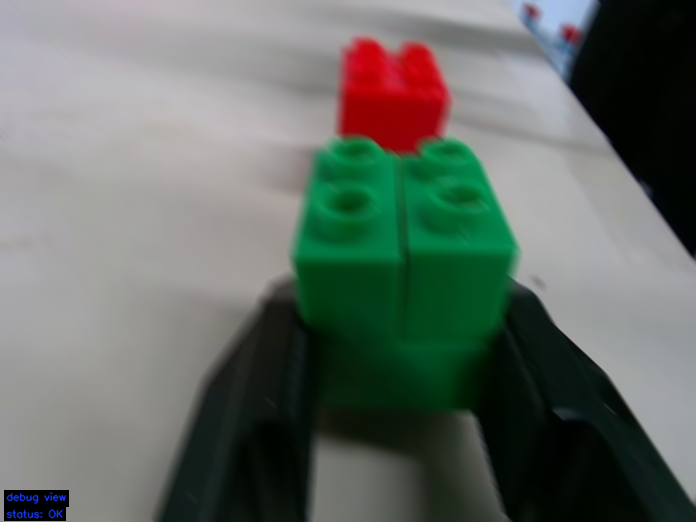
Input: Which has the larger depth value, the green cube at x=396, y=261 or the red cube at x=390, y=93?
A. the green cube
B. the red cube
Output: B
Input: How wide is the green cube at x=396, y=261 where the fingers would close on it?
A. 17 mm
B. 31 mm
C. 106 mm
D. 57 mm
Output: A
